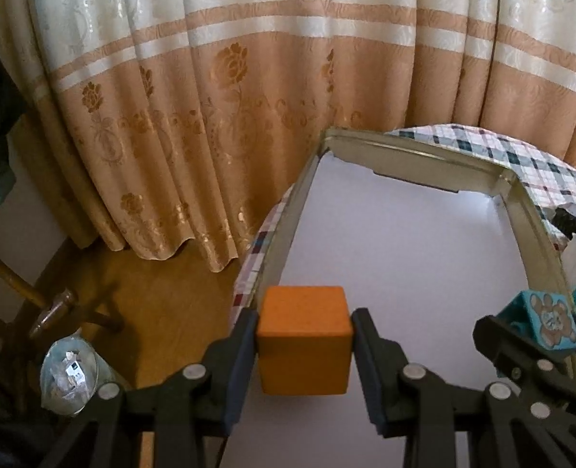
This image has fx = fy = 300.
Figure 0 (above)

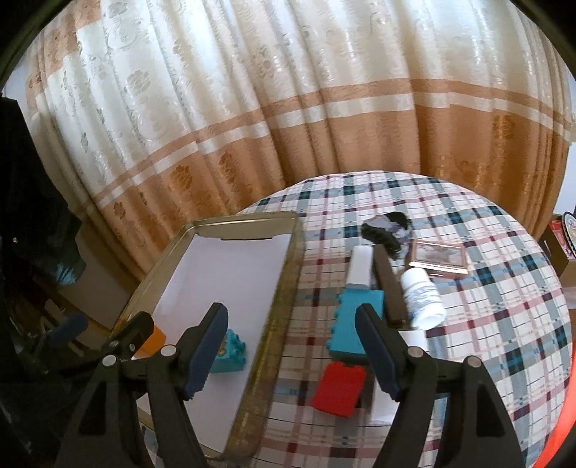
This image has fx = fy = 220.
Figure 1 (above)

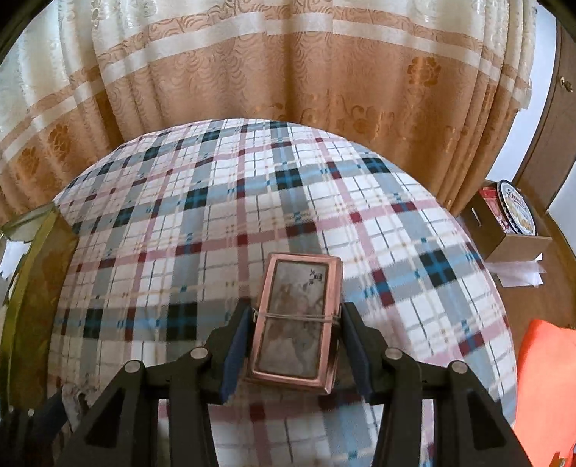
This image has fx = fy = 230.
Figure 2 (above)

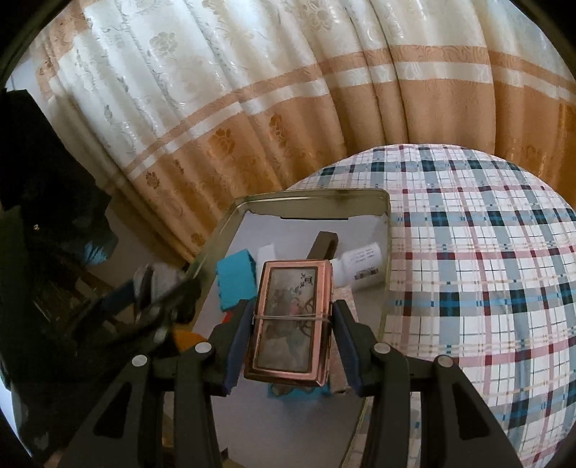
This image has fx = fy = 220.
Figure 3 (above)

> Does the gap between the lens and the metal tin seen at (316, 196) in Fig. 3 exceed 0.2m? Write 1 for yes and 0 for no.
1
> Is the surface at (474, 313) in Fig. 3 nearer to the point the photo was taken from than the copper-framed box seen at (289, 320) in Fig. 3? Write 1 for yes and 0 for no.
0
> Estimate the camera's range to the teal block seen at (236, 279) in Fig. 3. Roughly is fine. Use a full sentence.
The depth of the teal block seen at (236, 279) in Fig. 3 is 0.21m.
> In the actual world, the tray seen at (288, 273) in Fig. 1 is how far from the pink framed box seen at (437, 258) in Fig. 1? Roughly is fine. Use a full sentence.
The distance separating the tray seen at (288, 273) in Fig. 1 and the pink framed box seen at (437, 258) in Fig. 1 is roughly 0.17m.
